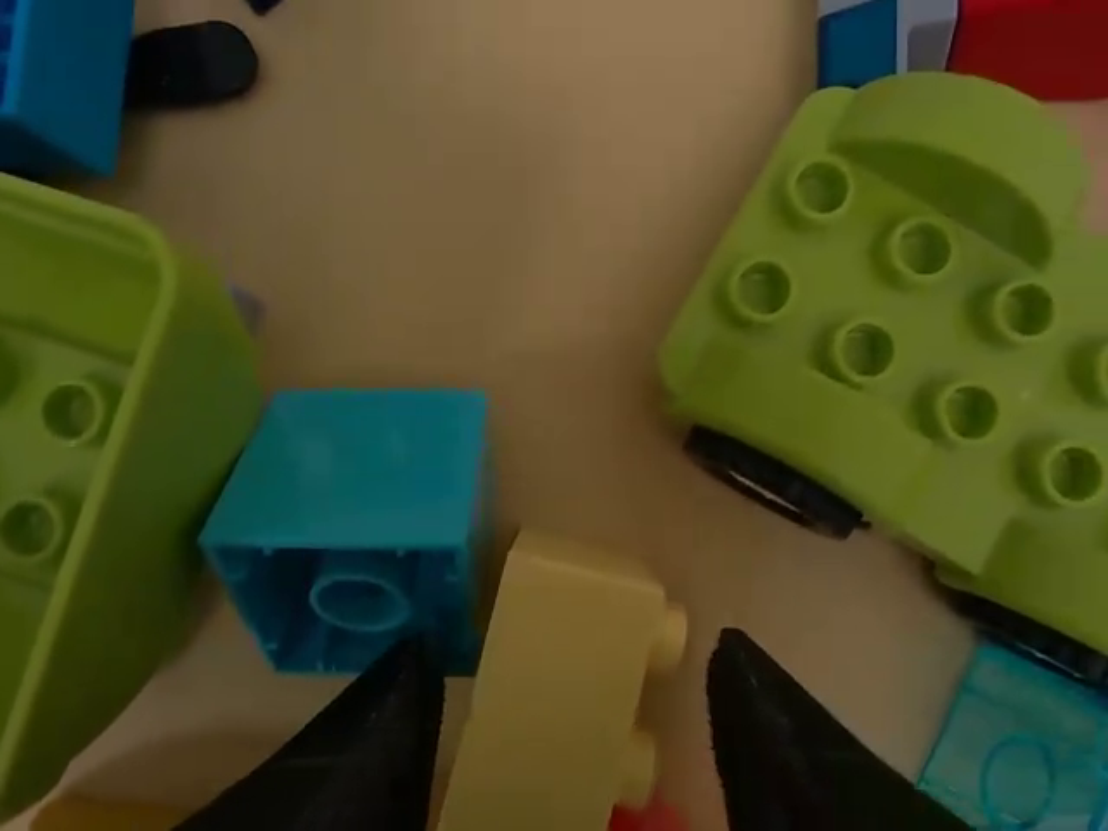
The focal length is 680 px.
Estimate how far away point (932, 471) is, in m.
0.09
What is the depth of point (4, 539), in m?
0.09
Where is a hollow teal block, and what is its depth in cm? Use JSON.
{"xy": [360, 459], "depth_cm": 9.1}
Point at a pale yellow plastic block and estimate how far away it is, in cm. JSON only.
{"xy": [556, 686], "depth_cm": 8.1}
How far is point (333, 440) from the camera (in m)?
0.10
